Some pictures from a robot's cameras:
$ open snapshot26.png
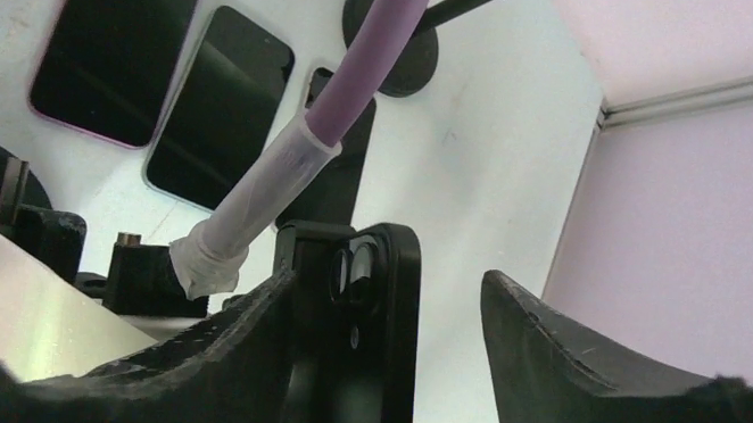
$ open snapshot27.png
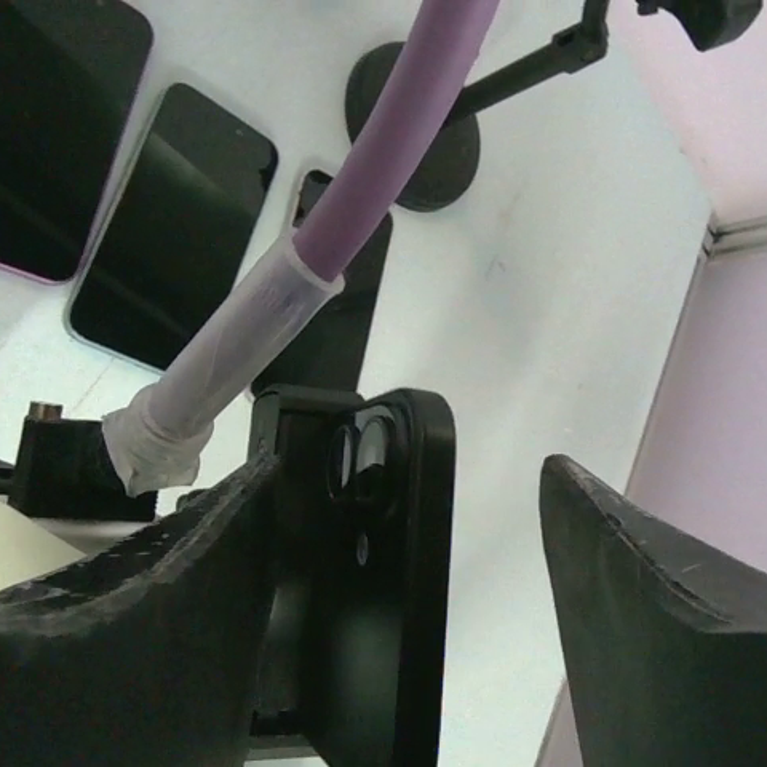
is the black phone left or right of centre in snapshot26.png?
Left.
